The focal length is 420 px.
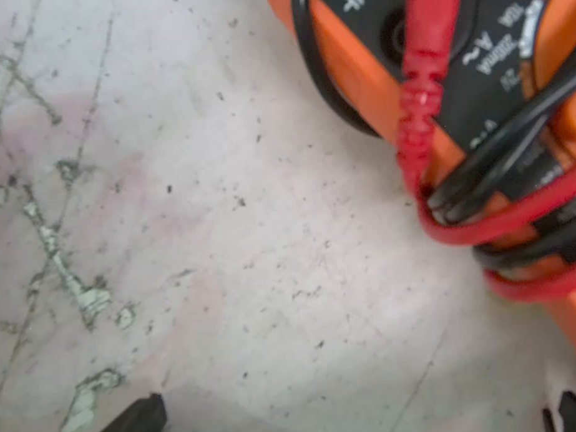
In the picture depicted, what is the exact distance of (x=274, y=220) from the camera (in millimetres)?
108

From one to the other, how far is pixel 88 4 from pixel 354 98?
0.075 m

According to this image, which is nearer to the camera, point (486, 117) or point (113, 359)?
point (486, 117)

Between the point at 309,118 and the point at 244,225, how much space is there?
3.0 centimetres

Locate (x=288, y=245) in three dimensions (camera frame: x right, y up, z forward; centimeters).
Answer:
(0.1, -0.6, 10.7)

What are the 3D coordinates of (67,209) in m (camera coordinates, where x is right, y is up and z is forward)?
(-0.052, 0.002, 0.113)

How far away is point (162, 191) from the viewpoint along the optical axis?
11.1 cm

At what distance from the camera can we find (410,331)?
0.103m

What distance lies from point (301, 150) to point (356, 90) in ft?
0.092

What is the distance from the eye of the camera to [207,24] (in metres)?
0.111

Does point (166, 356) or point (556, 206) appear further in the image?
point (166, 356)

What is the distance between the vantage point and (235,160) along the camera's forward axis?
0.109 m

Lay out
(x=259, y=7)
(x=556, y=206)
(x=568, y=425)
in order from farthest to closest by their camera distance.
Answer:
1. (x=259, y=7)
2. (x=568, y=425)
3. (x=556, y=206)

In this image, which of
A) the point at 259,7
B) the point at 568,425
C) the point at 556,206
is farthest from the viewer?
the point at 259,7

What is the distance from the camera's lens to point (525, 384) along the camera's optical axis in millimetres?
100

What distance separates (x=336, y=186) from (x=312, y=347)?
0.037 meters

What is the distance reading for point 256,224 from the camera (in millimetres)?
108

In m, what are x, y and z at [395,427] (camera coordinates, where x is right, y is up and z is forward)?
(0.027, -0.048, 0.103)

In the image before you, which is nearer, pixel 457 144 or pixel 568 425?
pixel 457 144

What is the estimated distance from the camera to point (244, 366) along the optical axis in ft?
0.353

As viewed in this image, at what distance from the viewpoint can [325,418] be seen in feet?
0.345

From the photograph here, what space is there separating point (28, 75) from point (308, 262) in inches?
3.22
